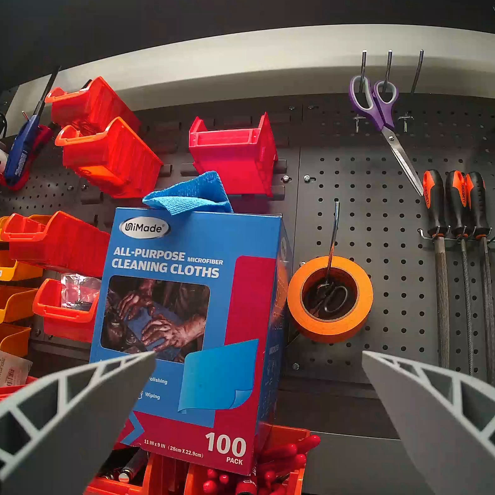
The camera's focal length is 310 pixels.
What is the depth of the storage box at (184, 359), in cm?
29.1
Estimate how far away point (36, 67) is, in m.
0.672
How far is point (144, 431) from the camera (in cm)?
27.2
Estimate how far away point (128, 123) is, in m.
0.570
